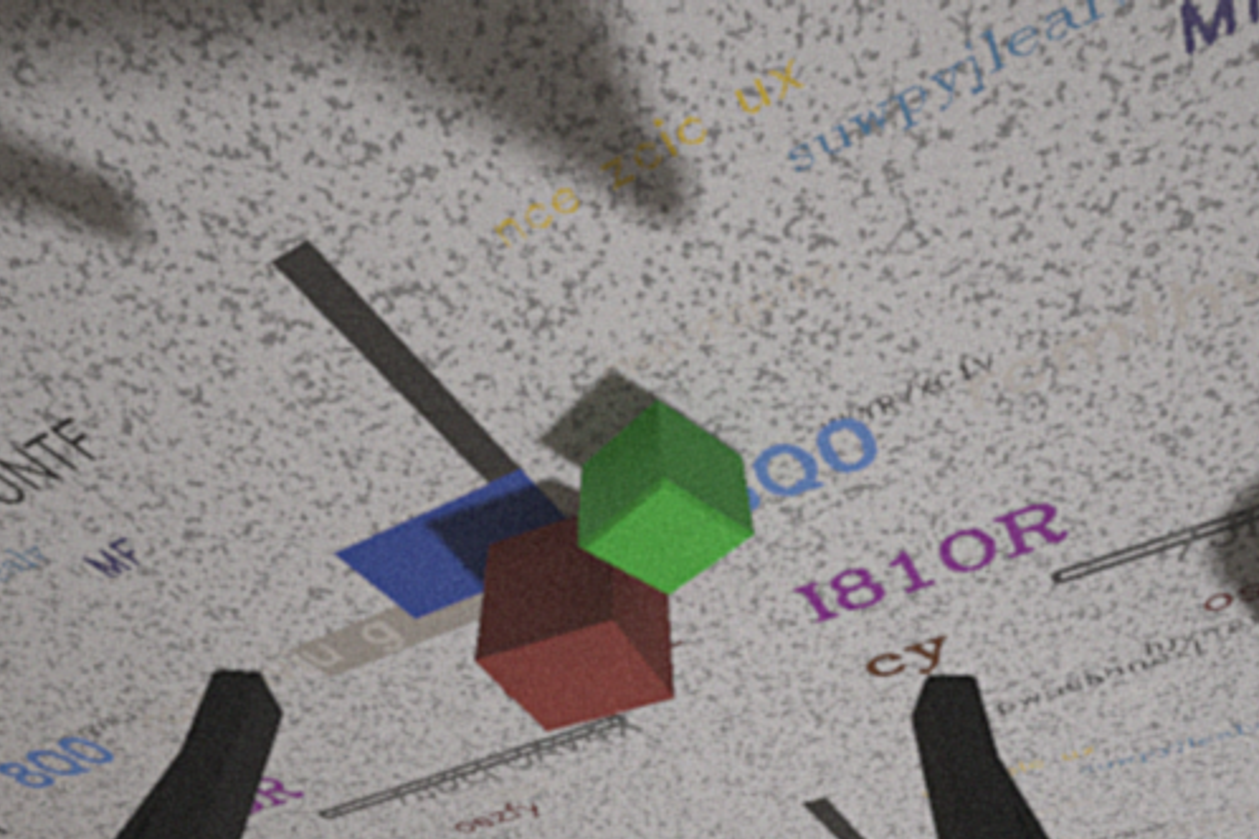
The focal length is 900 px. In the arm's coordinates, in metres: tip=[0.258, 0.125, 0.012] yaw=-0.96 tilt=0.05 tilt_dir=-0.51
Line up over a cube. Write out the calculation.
Cube: pixel (664, 500)
Spot straight below the gripper: (599, 329)
Gap right in the image ≈ 0.014 m
Gap up in the image ≈ -0.025 m
Image right, in the arm's axes = (cos(yaw), sin(yaw)) = (cos(-0.96), sin(-0.96)) = (0.574, -0.819)
Image up, in the arm's axes = (-sin(yaw), cos(yaw)) = (0.819, 0.574)
Move = gap right * image right + gap up * image up = 0.014 * (0.574, -0.819) + (-0.025) * (0.819, 0.574) = (-0.012, -0.026) m
Target = tip + move = (0.258, 0.125) + (-0.012, -0.026) = (0.246, 0.099) m
Distance to move = sqrt((-0.012)^2 + (-0.026)^2) = 0.029 m
Already lined up (within 0.02 m)? 0.029 >= 0.02, so no
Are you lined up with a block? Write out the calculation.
Block: pixel (571, 629)
Spot straight below the gripper: (599, 329)
Gap right in the image ≈ -0.008 m
Gap up in the image ≈ -0.059 m
Image right, in the arm's axes = (cos(yaw), sin(yaw)) = (cos(-0.96), sin(-0.96)) = (0.574, -0.819)
Image up, in the arm's axes = (-sin(yaw), cos(yaw)) = (0.819, 0.574)
Move = gap right * image right + gap up * image up = -0.008 * (0.574, -0.819) + (-0.059) * (0.819, 0.574) = (-0.053, -0.027) m
Target = tip + move = (0.258, 0.125) + (-0.053, -0.027) = (0.205, 0.098) m
Distance to move = sqrt((-0.053)^2 + (-0.027)^2) = 0.059 m
Lined up (within 0.02 m)? 0.059 >= 0.02, so no
